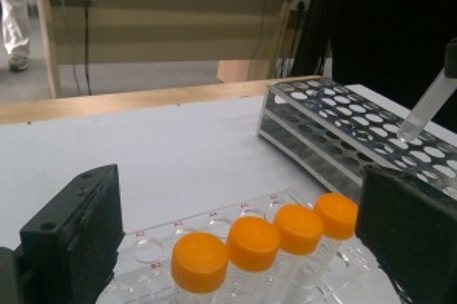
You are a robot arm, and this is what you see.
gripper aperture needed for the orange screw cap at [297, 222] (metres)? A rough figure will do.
About 0.02 m across.
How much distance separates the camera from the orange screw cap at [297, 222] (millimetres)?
Somewhere near 140 mm.
